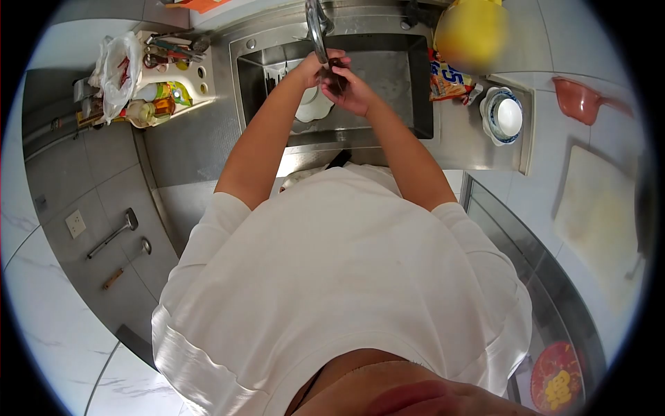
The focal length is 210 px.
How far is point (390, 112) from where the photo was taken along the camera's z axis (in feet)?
1.39

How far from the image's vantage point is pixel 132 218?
687 millimetres

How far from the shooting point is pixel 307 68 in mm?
393

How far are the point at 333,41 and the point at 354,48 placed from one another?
0.369ft

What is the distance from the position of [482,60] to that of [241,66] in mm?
757

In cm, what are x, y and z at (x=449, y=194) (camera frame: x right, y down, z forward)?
(24.3, -1.8, 36.8)

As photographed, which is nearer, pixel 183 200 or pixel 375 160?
pixel 375 160

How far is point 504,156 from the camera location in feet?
2.14

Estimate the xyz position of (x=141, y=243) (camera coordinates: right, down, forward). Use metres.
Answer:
(-0.837, 0.182, 0.694)

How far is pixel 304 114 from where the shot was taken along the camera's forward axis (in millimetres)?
748

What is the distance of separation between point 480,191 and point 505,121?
37.54 inches

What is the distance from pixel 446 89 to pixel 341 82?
1.093ft

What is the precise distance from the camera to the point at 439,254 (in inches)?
8.43

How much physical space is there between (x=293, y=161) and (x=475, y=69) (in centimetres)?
66.6

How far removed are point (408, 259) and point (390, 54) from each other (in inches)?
32.35

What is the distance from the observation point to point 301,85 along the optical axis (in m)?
0.40

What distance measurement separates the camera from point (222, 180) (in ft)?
1.07

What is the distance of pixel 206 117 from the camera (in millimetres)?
670

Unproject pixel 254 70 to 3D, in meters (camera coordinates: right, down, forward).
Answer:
(-0.284, -0.539, 0.707)
